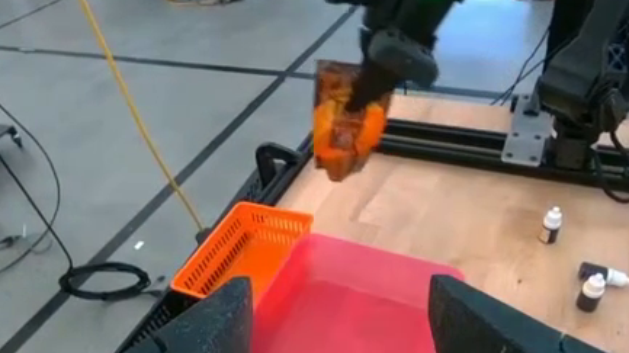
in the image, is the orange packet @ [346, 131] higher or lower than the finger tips Higher.
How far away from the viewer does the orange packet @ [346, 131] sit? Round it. Around 19 in.
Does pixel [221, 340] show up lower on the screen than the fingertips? Yes.
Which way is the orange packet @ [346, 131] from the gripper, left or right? Right.
